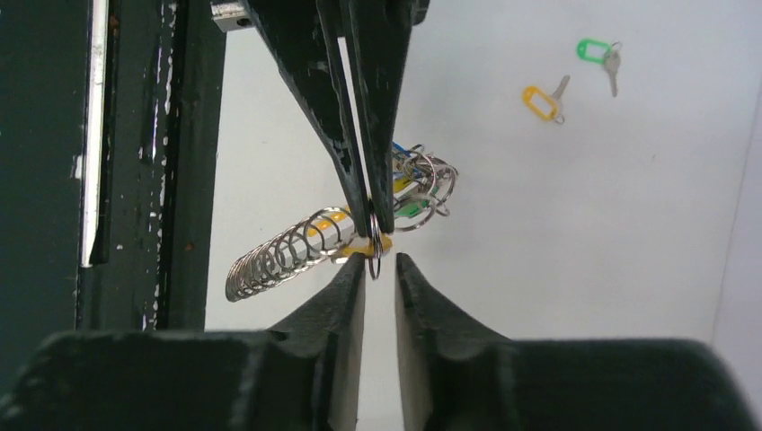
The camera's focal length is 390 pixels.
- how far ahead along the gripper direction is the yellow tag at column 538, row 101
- around 29.5 cm
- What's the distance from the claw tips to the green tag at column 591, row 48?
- around 44.5 cm
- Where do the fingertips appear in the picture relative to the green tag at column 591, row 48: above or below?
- below
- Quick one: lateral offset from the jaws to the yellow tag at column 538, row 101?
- 17.9 cm right
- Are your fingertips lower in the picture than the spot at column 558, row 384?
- no
